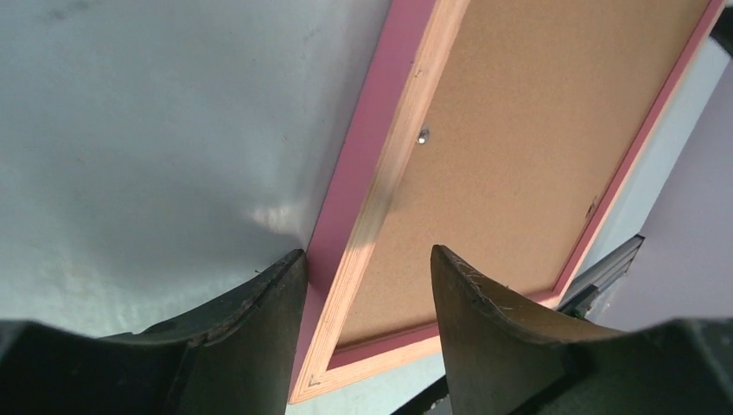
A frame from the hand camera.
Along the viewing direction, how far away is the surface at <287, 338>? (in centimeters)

12.1

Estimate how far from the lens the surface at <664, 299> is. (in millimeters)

674

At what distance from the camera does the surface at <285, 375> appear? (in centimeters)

11.9

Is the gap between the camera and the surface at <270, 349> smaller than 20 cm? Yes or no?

yes

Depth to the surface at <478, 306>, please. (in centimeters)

8.5

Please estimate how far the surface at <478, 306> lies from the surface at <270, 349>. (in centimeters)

5.7

